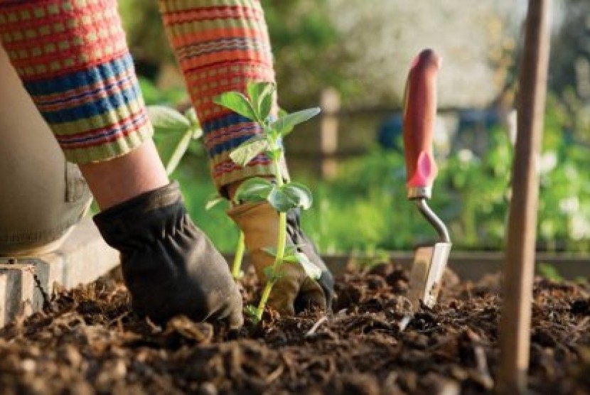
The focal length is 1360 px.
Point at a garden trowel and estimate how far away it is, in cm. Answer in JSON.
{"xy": [423, 175], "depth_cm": 140.9}
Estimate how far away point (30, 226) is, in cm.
145.3
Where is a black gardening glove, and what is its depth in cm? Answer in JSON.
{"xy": [169, 259], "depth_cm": 120.4}
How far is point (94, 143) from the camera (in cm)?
118.9
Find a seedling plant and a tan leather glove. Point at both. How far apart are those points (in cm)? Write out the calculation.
Seedling plant: at (275, 185), depth ≈ 126.3 cm
Tan leather glove: at (293, 273), depth ≈ 135.8 cm
Difference in the image plane ≈ 8.9 cm
Depth difference = 135.8 - 126.3 = 9.5 cm
Total distance = √(difference in the image plane² + depth difference²) = √(8.9² + 9.5²) = 13.0 cm
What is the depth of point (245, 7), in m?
1.427
